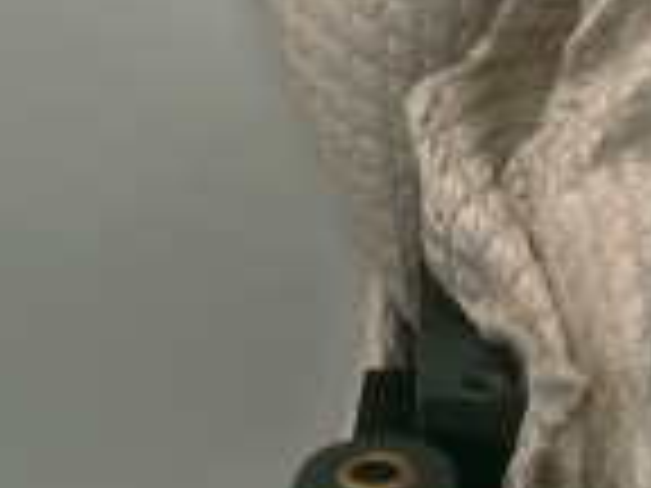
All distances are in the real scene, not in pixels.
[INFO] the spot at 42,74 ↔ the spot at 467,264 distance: 67 mm
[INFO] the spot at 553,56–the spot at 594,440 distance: 37 mm
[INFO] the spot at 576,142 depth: 86 mm
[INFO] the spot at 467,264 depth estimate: 87 mm
